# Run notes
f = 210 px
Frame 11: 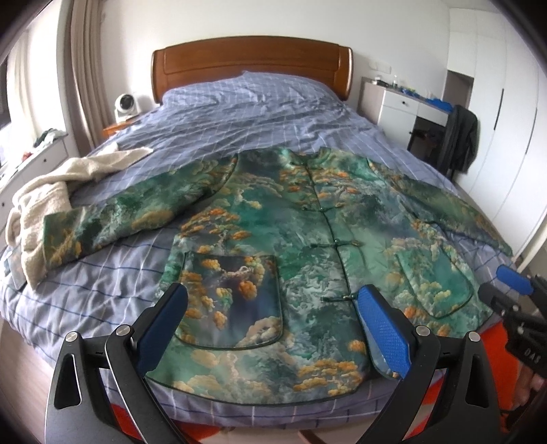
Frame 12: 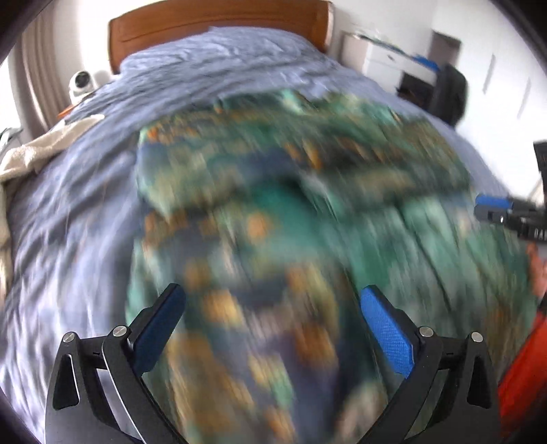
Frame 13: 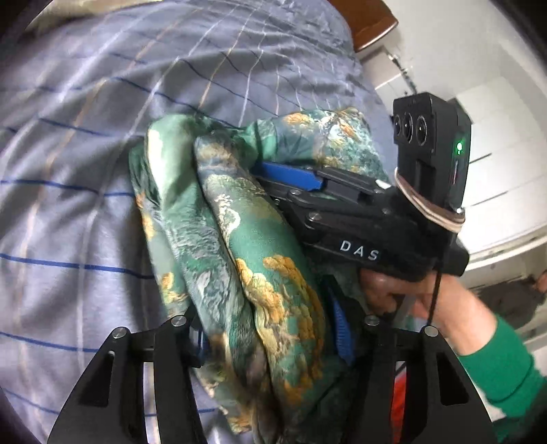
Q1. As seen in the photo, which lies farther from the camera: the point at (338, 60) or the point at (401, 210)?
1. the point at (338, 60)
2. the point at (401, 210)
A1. 1

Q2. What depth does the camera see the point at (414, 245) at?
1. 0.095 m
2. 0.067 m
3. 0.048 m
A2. 1

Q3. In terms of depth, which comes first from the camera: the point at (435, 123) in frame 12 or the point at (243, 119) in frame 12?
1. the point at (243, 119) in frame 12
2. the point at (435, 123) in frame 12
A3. 1

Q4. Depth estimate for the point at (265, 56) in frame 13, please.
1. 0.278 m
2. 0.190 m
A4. 1

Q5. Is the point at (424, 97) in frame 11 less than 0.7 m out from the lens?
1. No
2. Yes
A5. 1

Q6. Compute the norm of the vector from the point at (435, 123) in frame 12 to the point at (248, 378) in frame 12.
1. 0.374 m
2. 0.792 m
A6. 2

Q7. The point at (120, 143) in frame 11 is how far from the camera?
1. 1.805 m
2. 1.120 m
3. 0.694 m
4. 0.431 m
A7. 3

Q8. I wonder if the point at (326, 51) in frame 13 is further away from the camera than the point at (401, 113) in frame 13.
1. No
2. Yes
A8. 2

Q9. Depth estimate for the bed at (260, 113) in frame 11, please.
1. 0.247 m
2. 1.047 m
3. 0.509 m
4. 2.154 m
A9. 2

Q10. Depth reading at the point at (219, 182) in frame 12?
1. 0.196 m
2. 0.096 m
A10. 1

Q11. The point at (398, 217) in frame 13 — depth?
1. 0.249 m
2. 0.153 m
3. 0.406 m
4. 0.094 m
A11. 4

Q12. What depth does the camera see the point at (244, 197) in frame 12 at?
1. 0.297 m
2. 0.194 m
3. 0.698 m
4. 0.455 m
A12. 2

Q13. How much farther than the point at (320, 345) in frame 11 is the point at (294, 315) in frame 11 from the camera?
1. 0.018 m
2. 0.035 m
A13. 2

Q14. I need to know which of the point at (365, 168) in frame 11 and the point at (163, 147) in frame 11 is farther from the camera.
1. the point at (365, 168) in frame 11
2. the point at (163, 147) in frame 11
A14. 2

